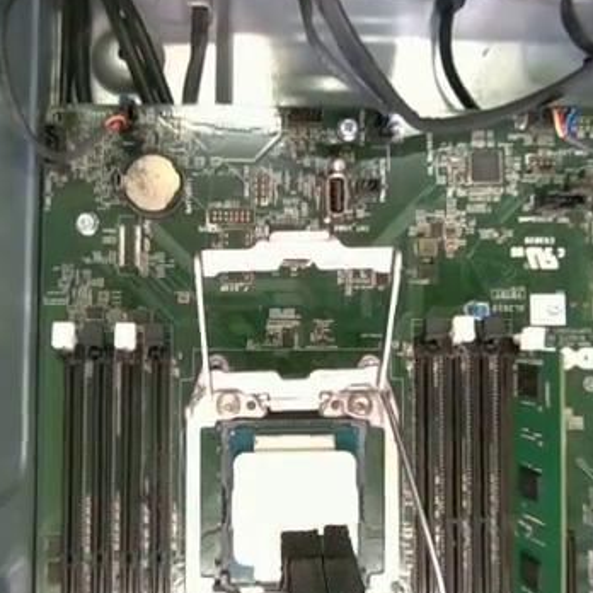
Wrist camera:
| width of the coin battery seen at (x=150, y=181) | 2.2 centimeters |
| the thin metal lever seen at (x=418, y=510) to the coin battery seen at (x=150, y=181) dist | 15.0 centimeters |
| the cpu cover seen at (x=297, y=259) z-depth | 24.6 centimeters |
| camera range to the coin battery seen at (x=150, y=181) | 24.0 centimeters |
